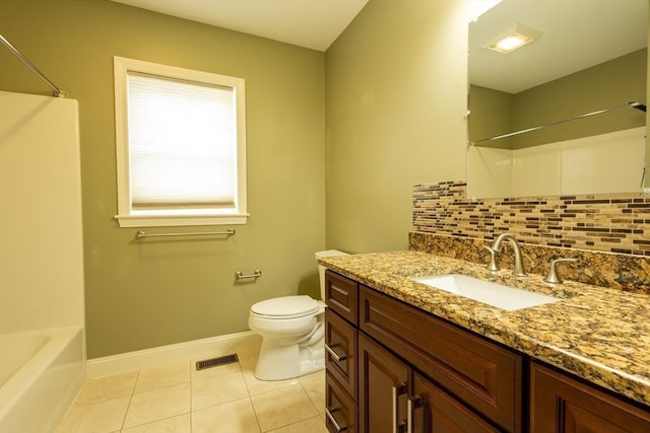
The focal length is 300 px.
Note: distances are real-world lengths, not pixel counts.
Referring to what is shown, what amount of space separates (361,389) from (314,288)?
1560mm

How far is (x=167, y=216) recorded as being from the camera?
6.91 ft

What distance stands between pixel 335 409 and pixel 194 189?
5.65ft

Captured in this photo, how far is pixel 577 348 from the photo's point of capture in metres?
0.48

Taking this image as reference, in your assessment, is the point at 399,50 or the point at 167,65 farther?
the point at 167,65

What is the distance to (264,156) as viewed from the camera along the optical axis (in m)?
2.40

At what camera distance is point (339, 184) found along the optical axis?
2.38 metres

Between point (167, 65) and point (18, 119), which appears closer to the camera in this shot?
point (18, 119)

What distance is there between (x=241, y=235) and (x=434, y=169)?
153 centimetres

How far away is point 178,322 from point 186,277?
1.11ft

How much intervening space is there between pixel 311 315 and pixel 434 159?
3.90 ft

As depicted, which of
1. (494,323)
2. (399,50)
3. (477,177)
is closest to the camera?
(494,323)

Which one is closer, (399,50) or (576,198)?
(576,198)

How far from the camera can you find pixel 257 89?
2.37m

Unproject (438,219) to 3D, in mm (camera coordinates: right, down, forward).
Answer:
(560, 15, 1471)

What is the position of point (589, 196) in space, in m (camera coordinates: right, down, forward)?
(0.83, -0.06, 0.93)

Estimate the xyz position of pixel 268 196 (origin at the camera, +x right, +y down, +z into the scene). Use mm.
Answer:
(-460, -166, 2428)

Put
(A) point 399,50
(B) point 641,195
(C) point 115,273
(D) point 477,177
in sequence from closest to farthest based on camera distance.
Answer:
1. (B) point 641,195
2. (D) point 477,177
3. (A) point 399,50
4. (C) point 115,273

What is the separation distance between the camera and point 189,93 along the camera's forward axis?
2.18 metres

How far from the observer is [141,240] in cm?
207

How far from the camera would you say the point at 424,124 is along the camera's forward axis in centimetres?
154

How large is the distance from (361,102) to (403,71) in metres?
0.45

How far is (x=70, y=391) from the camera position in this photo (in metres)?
1.70
